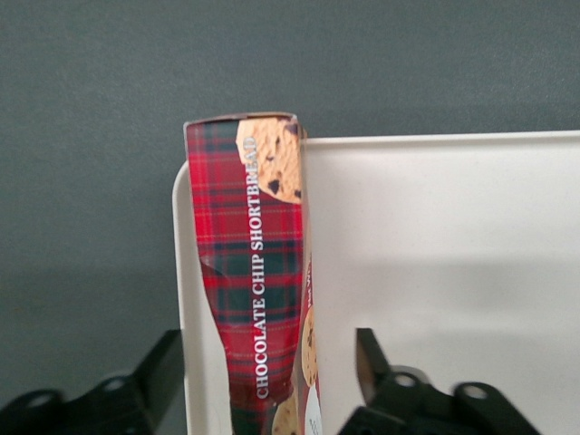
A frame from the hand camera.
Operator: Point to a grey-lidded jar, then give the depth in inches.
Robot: grey-lidded jar not visible
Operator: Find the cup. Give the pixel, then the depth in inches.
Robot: not in this picture
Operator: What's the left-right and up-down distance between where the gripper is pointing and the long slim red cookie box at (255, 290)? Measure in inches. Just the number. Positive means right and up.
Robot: +0.0, +1.4
